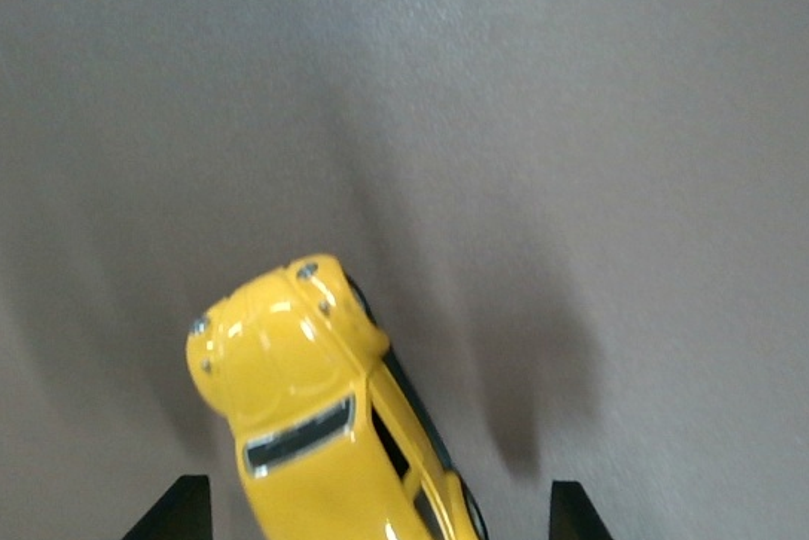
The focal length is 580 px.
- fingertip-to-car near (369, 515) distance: 0.034 meters
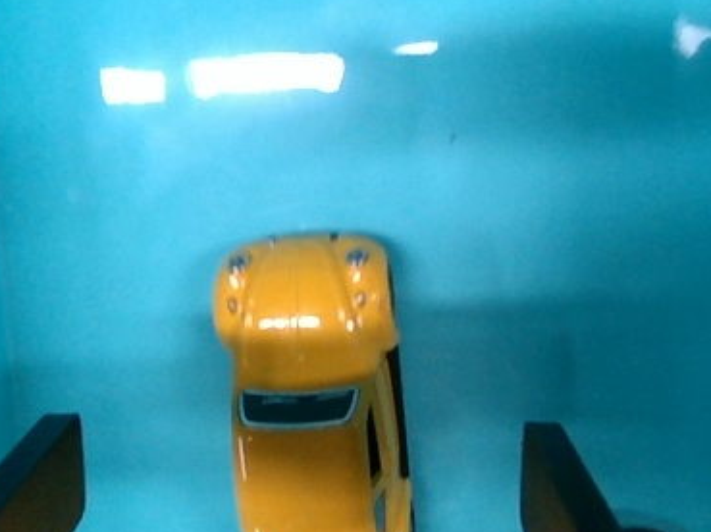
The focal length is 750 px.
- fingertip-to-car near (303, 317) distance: 0.039 meters
